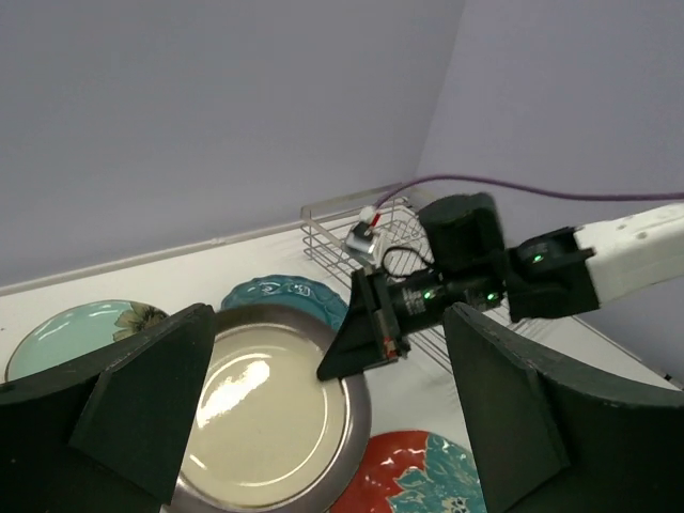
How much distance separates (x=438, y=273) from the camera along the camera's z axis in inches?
15.94

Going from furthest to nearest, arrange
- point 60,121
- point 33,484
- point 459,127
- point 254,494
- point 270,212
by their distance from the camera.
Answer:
point 459,127 > point 270,212 > point 60,121 > point 254,494 > point 33,484

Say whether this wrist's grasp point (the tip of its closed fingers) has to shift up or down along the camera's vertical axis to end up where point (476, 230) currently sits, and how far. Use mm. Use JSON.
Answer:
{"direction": "up", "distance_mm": 45}

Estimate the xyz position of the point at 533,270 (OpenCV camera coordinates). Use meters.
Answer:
(0.167, 0.007, 0.369)

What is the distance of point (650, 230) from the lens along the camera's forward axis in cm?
33.9

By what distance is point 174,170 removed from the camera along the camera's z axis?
2.287 ft

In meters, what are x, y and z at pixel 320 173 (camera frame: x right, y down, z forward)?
(-0.054, -0.191, 0.899)

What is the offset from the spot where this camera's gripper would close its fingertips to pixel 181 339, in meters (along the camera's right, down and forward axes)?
(-0.041, 0.006, -0.029)

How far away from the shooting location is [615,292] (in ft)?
1.165

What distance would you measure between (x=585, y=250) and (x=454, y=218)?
0.370 feet

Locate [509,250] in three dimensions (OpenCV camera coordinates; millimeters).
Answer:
(157, -11, 399)

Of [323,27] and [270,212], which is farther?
[270,212]

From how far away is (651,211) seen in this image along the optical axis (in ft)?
1.174

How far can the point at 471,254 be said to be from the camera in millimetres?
377

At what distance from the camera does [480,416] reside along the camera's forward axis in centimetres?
11.4

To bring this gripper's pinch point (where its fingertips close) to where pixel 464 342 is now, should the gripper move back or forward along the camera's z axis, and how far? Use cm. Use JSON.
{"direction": "back", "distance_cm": 2.2}

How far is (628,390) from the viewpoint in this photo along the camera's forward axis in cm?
6.9

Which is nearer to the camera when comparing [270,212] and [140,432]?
[140,432]

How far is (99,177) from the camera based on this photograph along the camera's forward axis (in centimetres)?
63.2

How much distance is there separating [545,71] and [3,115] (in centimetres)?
87.3

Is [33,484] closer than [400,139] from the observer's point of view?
Yes

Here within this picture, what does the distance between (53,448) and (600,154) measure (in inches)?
34.65

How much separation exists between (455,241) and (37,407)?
34.5 centimetres

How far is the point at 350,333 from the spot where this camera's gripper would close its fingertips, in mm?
287

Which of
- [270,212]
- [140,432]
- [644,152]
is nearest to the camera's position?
[140,432]

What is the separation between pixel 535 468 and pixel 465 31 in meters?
1.002

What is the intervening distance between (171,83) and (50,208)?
0.846 feet
